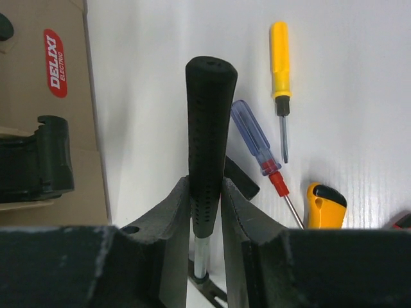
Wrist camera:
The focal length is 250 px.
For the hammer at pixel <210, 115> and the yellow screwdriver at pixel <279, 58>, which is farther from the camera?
the yellow screwdriver
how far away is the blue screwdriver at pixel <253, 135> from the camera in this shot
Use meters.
0.253 m
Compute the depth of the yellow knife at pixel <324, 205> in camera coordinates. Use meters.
0.219 m
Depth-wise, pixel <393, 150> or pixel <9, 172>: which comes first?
pixel <9, 172>
